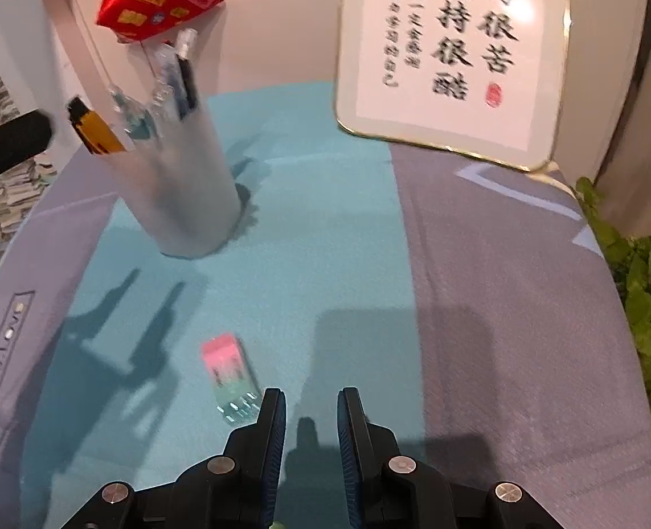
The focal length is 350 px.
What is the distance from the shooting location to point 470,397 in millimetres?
153

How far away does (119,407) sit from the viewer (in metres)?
0.166

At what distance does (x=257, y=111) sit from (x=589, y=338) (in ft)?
1.206

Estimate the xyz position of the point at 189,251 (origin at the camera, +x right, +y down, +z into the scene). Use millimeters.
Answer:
(-91, -10, 224)

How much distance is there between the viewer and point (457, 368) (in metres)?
0.163

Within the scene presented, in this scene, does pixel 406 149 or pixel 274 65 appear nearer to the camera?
pixel 406 149

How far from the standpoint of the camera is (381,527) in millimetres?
59

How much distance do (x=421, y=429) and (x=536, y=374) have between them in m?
0.070

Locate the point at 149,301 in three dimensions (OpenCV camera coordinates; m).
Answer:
(-0.117, 0.022, 0.212)

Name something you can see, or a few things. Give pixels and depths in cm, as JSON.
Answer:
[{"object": "pink-and-green eraser", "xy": [229, 377], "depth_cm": 16.5}]

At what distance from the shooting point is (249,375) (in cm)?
17.2

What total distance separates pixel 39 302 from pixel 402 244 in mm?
296

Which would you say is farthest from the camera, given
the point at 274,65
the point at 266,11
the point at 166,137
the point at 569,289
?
the point at 274,65

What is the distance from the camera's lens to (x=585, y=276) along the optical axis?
0.187m

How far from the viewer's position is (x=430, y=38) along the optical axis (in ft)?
0.769

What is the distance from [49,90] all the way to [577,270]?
0.885 m

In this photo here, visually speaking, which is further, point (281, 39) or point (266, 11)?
point (281, 39)

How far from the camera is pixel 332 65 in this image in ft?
1.823
